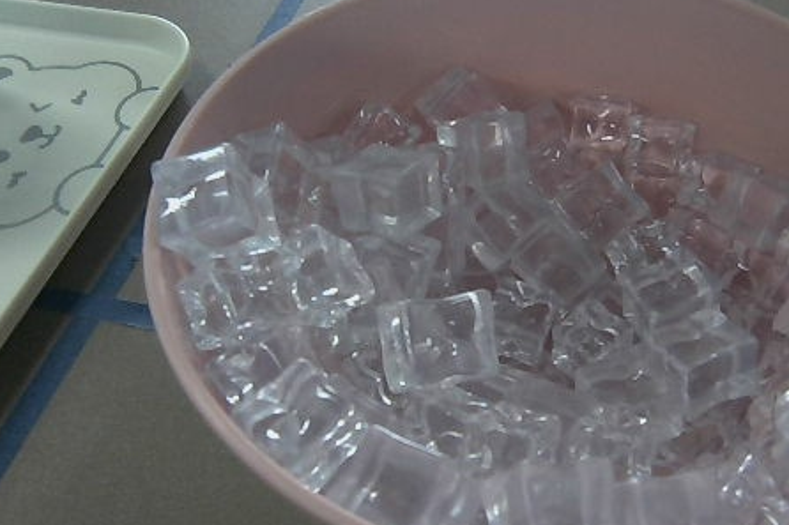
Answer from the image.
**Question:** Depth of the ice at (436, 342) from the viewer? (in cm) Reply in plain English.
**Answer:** The range from the camera to the ice at (436, 342) is 20.7 centimetres.

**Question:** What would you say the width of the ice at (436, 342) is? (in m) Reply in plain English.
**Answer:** From the image, the width of the ice at (436, 342) is estimated at 0.030 metres.

